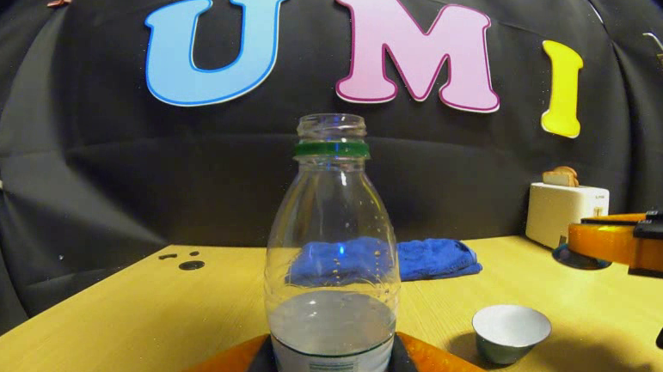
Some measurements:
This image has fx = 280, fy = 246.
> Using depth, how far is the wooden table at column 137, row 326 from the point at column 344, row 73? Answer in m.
Just about 0.56 m.
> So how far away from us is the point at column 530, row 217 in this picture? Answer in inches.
About 23 in from the camera.
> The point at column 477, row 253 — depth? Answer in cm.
Looks like 50 cm.
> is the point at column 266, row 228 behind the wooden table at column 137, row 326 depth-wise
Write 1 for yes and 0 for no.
1
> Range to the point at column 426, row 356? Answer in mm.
About 98 mm from the camera.
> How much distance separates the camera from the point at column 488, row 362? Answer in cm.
18 cm, roughly.
